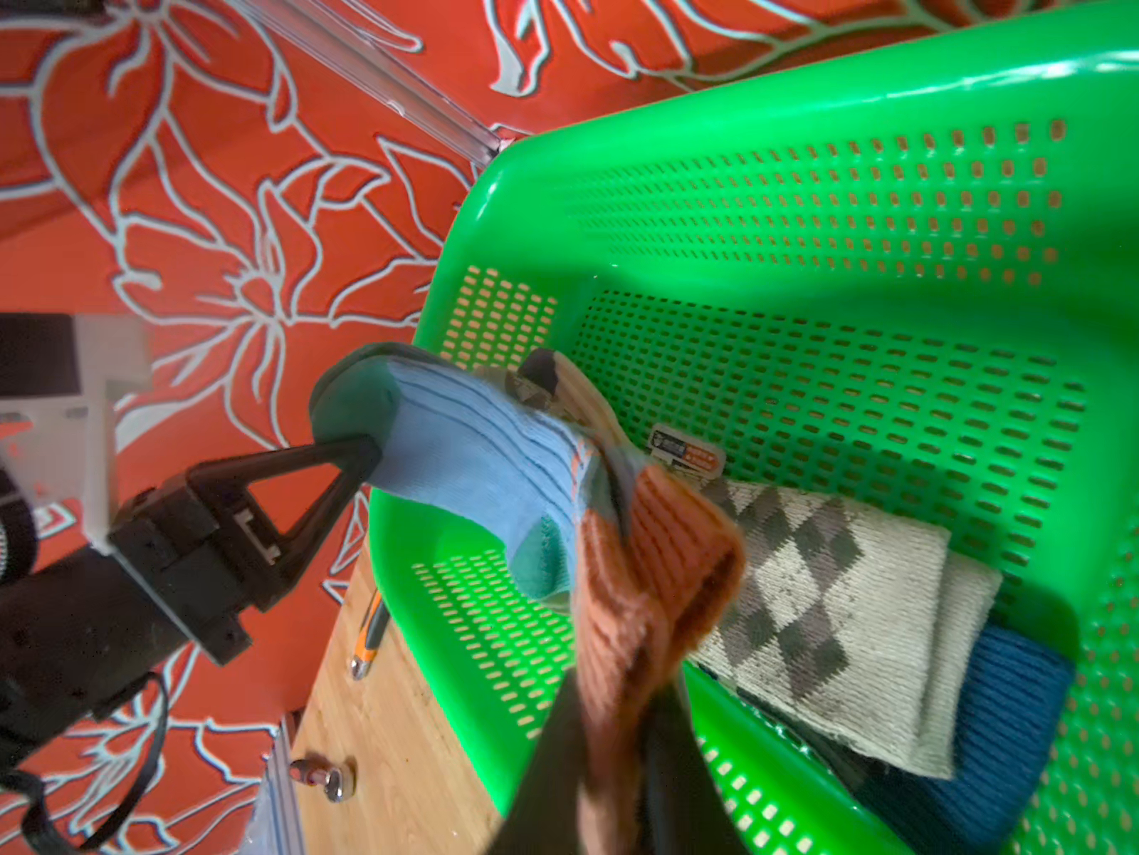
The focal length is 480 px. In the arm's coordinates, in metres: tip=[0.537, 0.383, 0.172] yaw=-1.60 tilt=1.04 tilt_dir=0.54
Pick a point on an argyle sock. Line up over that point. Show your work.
Argyle sock: at (821, 585)
Where the gripper would land: (837, 655)
Error right in the image ≈ -0.003 m
Error up in the image ≈ 0.023 m
Image right, in the arm's axes = (cos(yaw), sin(yaw)) = (cos(-1.60), sin(-1.60)) = (-0.029, -1.000)
Image up, in the arm's axes = (-sin(yaw), cos(yaw)) = (1.000, -0.029)
Move = error right · image right + error up · image up = -0.003 · (-0.029, -1.000) + 0.023 · (1.000, -0.029) = (0.023, 0.002) m
Target = tip + move = (0.537, 0.383) + (0.023, 0.002) = (0.560, 0.385) m
Length of the move = √(0.023² + 0.002²) = 0.023 m
Already lined up (within 0.02 m)? 0.023 ≥ 0.02, so no
